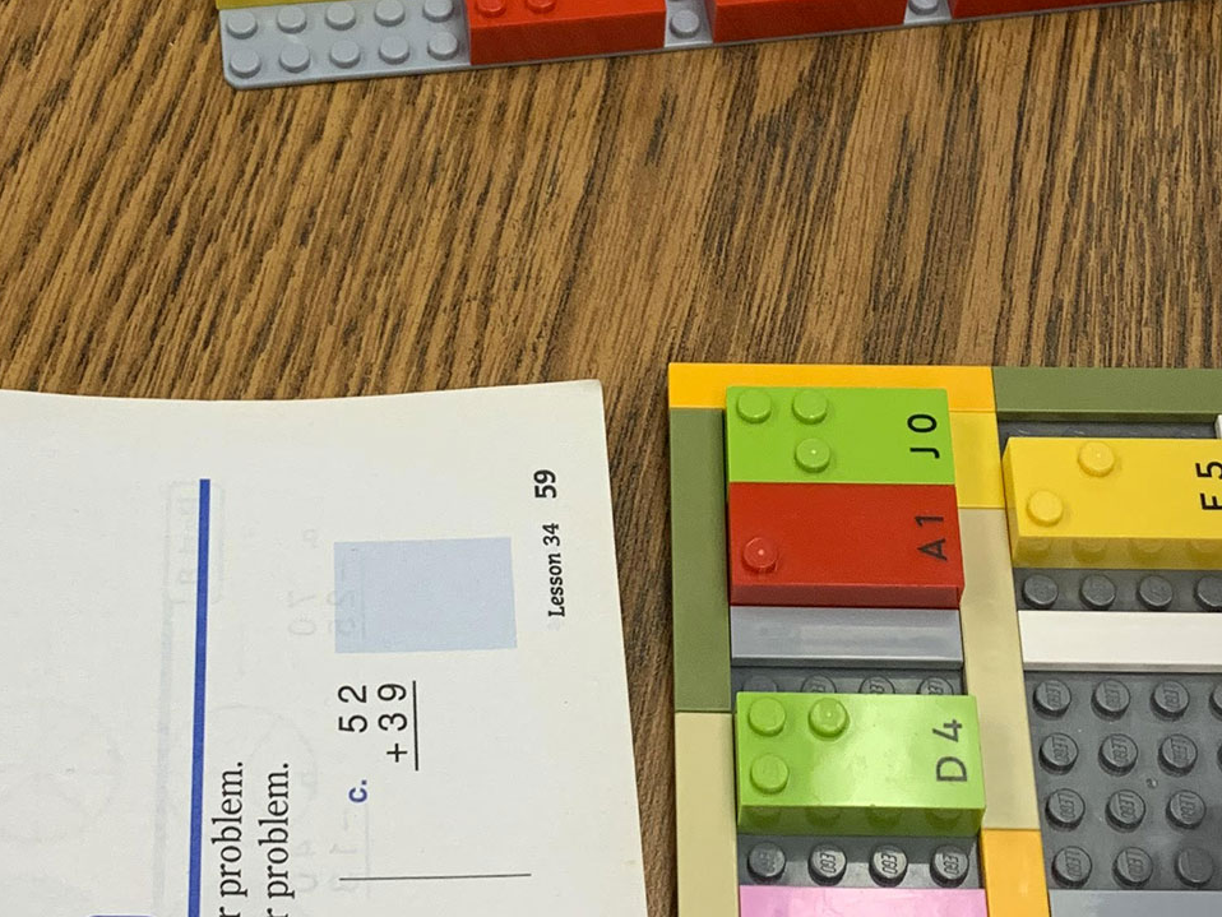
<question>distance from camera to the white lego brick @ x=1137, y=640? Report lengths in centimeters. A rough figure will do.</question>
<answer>Approximately 39 centimeters.</answer>
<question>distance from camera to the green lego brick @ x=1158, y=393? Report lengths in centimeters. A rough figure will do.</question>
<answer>Approximately 41 centimeters.</answer>
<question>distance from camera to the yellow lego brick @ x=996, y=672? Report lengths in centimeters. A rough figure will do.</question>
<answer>Approximately 39 centimeters.</answer>
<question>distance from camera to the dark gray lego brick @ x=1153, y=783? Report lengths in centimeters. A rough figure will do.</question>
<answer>Approximately 38 centimeters.</answer>
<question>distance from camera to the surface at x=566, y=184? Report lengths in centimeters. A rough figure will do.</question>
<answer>Approximately 43 centimeters.</answer>
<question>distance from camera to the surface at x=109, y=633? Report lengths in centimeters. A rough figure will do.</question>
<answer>Approximately 38 centimeters.</answer>
